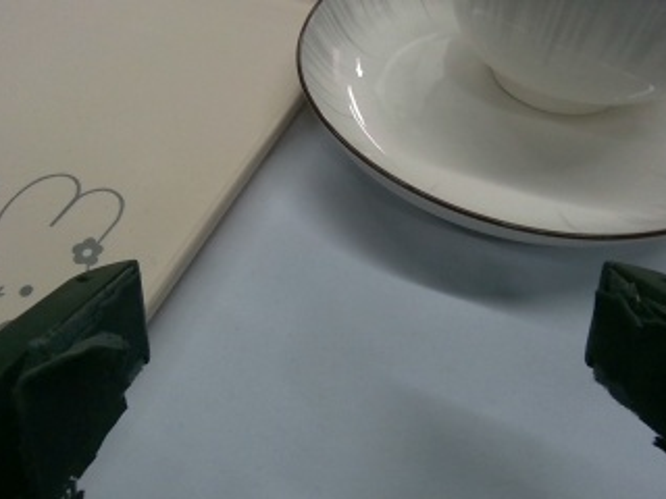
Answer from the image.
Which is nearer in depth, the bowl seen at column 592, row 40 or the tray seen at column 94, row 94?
Closer: the bowl

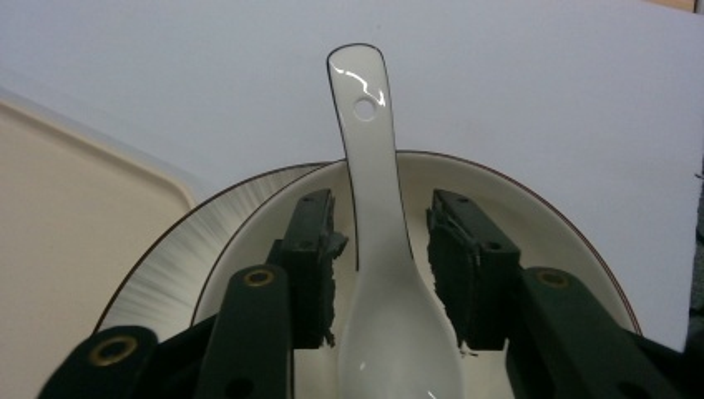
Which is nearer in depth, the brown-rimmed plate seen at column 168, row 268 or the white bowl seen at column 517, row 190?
Closer: the white bowl

